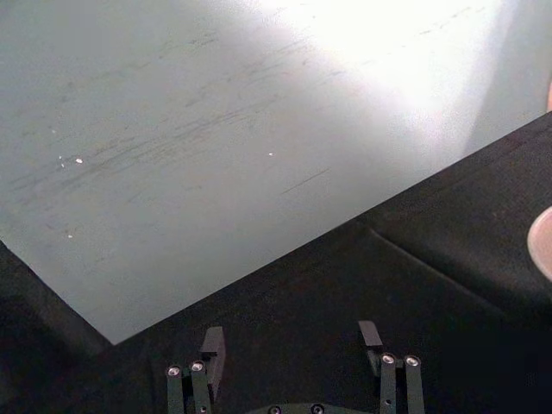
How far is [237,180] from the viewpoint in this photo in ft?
2.282

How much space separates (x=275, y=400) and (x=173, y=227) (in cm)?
47.7

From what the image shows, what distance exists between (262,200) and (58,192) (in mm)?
380

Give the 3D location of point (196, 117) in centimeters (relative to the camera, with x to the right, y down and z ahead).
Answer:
(-15.2, -15.7, 63.4)

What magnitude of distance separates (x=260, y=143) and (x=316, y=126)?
127 mm

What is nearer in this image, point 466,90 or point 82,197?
point 82,197

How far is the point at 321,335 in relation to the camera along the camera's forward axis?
0.302 meters

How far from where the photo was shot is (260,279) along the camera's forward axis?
402 millimetres

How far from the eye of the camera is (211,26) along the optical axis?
59.8cm

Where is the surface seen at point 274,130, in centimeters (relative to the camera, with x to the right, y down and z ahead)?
(-0.6, -14.4, 69.0)

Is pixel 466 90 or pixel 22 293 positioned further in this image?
pixel 466 90

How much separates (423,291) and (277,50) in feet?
1.708

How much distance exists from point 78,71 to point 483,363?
658 millimetres

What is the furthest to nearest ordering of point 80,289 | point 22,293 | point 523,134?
point 80,289
point 22,293
point 523,134

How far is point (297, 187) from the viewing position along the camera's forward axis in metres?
0.745

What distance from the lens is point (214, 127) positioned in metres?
0.649

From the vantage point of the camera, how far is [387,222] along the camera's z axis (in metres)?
0.405

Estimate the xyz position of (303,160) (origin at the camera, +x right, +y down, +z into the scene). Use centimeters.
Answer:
(5.5, -8.8, 73.1)

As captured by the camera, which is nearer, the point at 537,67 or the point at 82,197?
the point at 82,197

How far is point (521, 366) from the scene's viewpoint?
22.4cm

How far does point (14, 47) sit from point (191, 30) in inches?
10.72

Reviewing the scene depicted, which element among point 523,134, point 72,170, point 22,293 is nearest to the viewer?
point 523,134

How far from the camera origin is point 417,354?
25.4 centimetres
